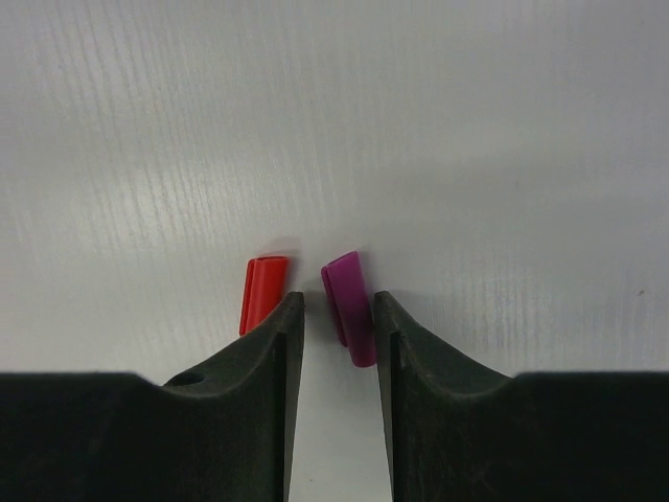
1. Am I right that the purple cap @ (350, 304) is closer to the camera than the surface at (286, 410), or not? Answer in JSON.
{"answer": false}
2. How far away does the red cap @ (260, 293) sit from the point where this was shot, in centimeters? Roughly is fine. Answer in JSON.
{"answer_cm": 14}
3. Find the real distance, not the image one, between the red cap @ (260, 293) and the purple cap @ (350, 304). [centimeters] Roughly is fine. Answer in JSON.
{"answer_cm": 3}
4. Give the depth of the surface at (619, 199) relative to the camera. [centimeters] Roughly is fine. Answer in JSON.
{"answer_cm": 14}
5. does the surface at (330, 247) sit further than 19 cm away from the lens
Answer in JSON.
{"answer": false}
